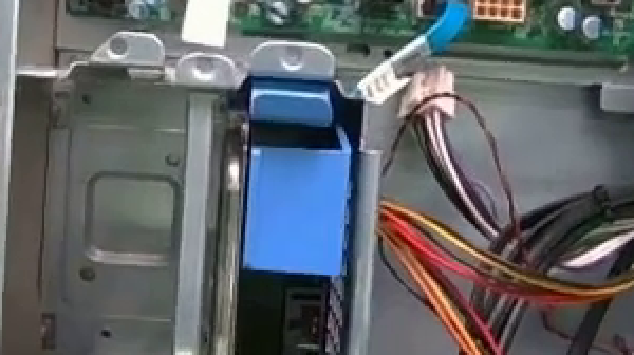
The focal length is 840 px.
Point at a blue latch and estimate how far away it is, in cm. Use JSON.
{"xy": [301, 146], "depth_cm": 17.8}
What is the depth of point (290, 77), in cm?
17.5
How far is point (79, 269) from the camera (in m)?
0.334
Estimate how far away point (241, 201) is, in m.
0.180
